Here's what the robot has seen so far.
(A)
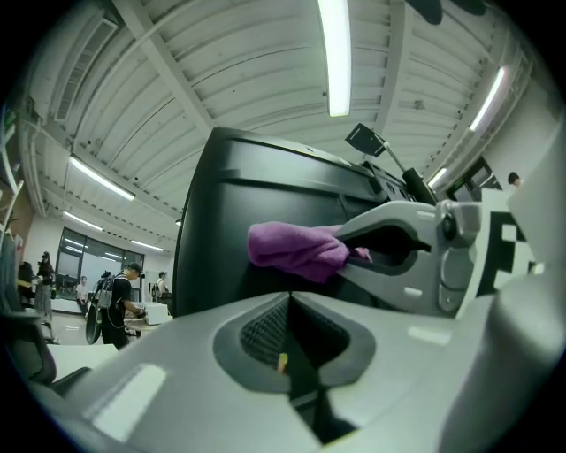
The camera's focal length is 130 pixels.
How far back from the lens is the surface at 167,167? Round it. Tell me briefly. Somewhere near 59 in.
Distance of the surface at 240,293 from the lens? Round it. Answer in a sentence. It's 5 in away.
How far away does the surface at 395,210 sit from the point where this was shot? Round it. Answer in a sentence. The depth is 4 in.
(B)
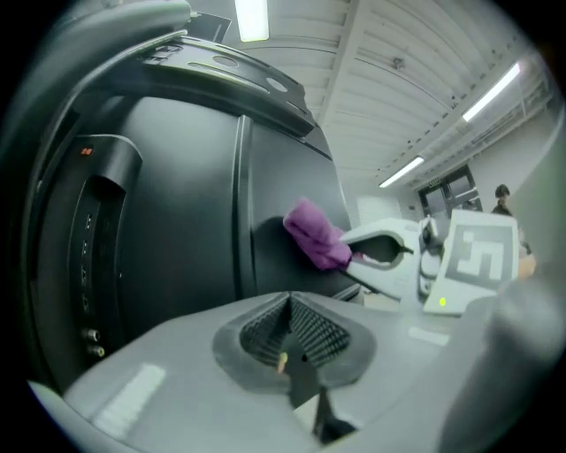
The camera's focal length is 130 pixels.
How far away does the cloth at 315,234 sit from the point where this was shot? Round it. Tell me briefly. About 6 in.
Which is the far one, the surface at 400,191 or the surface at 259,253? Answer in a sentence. That's the surface at 400,191.
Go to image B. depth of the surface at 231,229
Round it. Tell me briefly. 5 in or so.
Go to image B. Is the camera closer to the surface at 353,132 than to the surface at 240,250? nope
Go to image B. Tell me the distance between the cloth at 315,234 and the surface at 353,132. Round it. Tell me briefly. Approximately 94 in.
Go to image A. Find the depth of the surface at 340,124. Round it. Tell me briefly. 54 in from the camera.
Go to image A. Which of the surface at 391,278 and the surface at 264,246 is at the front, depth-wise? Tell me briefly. The surface at 391,278, by the look of it.
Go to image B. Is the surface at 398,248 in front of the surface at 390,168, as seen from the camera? yep
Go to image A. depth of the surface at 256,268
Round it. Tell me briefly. About 6 in from the camera.
